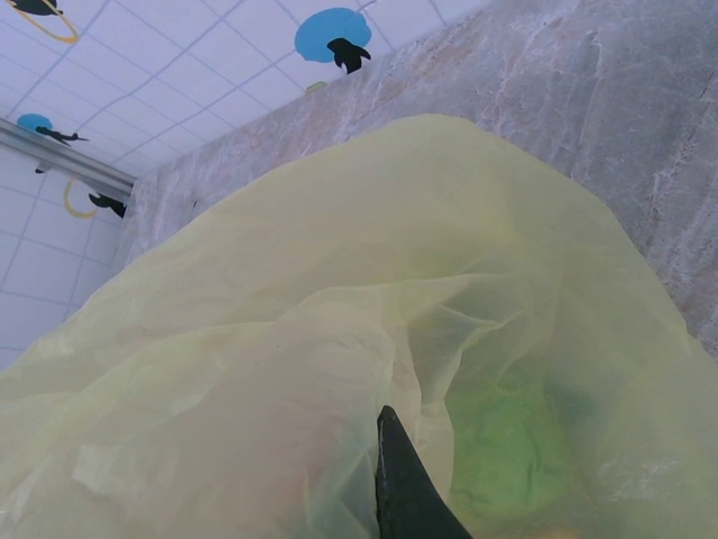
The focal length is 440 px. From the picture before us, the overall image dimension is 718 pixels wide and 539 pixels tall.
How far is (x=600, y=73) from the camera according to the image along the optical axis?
27.6cm

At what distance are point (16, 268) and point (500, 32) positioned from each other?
77.8 centimetres

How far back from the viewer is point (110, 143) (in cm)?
71.3

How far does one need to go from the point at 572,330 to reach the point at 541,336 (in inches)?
0.66

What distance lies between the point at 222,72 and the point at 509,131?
1.214 feet

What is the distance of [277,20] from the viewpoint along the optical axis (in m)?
0.435

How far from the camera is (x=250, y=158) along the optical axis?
0.535 metres

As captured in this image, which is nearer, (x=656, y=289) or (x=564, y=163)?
(x=656, y=289)

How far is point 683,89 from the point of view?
9.49 inches

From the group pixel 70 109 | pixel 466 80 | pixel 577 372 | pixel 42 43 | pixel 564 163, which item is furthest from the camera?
pixel 70 109

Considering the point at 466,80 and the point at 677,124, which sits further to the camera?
the point at 466,80

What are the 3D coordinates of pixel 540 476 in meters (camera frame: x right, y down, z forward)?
(0.084, 0.098, 0.207)

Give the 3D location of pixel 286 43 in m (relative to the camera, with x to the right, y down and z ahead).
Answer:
(-0.081, -0.240, 0.461)

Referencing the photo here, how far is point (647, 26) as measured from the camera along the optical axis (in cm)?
26.6

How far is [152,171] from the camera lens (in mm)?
753

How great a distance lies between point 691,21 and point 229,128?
0.540 m

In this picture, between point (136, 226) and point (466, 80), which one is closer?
point (466, 80)

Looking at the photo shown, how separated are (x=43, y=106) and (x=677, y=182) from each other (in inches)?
30.54

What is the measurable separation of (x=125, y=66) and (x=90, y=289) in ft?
1.386

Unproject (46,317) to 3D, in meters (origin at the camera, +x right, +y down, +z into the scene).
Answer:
(-0.527, 0.078, 0.722)

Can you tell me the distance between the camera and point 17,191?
707mm

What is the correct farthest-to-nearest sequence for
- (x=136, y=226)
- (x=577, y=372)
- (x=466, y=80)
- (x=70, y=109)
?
(x=136, y=226), (x=70, y=109), (x=466, y=80), (x=577, y=372)

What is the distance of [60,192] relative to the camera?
0.754m
